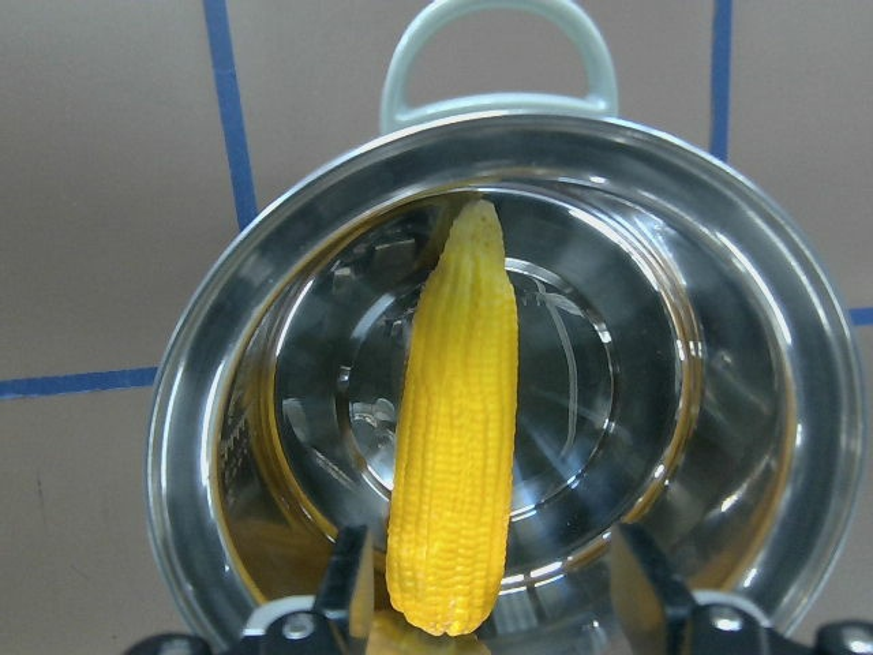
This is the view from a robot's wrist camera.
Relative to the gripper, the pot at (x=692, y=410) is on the right.
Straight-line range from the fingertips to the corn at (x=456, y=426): 87 millimetres.
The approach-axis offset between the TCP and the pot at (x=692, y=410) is 118 millimetres.
